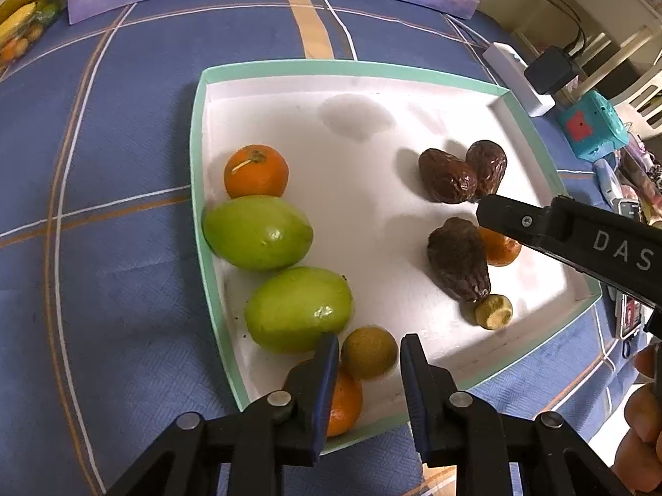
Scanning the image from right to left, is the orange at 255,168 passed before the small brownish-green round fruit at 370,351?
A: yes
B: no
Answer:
B
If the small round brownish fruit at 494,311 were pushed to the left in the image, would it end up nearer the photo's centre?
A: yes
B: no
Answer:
A
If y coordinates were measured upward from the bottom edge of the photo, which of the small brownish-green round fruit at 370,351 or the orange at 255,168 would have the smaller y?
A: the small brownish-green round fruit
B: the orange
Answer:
A
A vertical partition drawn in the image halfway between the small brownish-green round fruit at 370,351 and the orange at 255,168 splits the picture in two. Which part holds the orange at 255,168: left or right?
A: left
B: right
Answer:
A
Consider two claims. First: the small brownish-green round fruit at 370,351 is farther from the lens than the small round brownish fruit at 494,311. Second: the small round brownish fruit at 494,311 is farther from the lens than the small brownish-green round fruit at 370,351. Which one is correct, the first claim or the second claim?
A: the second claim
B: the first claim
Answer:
A
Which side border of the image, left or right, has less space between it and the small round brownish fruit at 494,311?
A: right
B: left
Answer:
A
